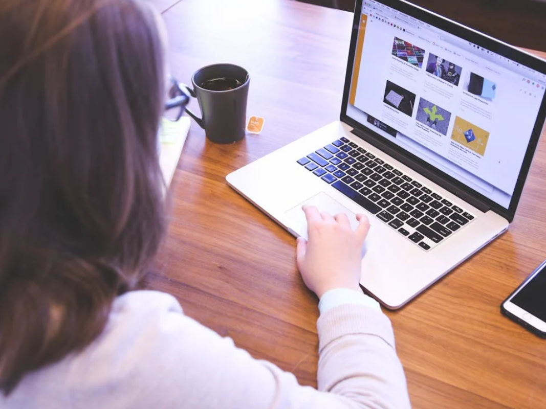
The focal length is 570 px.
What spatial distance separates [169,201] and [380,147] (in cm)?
48

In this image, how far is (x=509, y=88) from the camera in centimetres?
80

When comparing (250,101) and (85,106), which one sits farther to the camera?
(250,101)

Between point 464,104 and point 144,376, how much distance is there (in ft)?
2.03

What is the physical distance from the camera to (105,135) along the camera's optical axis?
1.70ft

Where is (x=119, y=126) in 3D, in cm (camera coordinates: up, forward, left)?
(7, 52, 14)

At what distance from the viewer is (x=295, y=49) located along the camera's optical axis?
1.34 meters

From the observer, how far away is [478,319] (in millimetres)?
773

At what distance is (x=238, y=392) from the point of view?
55 centimetres

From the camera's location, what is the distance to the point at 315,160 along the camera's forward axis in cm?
102

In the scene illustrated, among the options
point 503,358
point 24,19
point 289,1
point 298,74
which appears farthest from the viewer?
point 289,1

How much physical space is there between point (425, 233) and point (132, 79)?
1.73 feet

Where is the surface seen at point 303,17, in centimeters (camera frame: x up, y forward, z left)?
(48, 147, -8)

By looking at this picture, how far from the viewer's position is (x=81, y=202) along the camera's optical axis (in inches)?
20.8

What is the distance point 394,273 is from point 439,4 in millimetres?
2468

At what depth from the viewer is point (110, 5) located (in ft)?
1.64

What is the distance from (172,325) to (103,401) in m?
0.09

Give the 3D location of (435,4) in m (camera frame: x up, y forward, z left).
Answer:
(1.03, 2.92, -0.83)

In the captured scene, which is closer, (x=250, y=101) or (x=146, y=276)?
(x=146, y=276)

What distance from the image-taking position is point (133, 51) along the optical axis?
52cm

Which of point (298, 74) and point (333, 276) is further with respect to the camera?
point (298, 74)

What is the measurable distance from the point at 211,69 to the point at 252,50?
0.29 m

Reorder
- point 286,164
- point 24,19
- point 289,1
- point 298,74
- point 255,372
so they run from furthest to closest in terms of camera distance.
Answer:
point 289,1 > point 298,74 > point 286,164 > point 255,372 > point 24,19
